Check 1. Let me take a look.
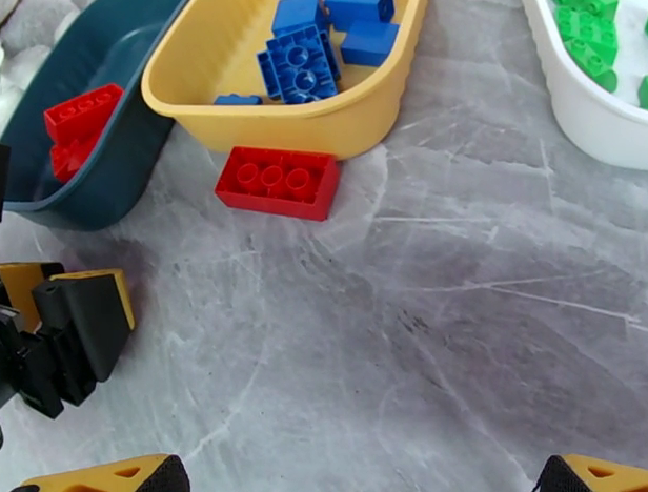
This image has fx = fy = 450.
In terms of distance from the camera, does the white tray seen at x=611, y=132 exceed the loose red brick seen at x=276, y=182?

No.

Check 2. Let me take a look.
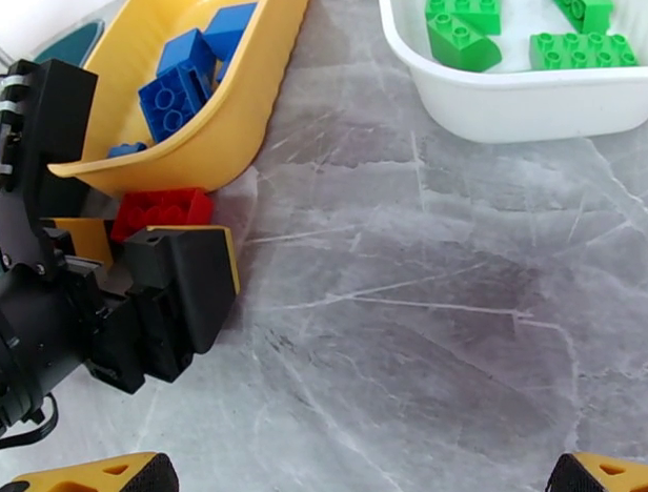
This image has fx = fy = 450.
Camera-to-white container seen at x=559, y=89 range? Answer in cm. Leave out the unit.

15.8

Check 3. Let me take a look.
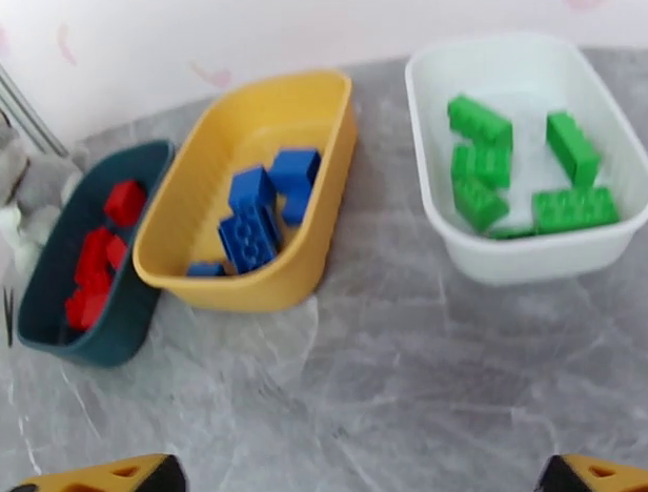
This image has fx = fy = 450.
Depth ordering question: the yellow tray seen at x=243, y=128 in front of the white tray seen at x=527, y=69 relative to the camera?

No.

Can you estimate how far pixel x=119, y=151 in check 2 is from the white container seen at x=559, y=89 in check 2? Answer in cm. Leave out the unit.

25.8

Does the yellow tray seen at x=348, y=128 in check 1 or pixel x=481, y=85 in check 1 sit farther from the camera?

pixel x=481, y=85 in check 1

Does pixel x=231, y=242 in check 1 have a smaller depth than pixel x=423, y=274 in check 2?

No.

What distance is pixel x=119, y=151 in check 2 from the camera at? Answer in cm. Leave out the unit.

26.7

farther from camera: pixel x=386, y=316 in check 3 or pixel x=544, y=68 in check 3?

pixel x=544, y=68 in check 3

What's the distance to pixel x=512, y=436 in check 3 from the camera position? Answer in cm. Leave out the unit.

23.1

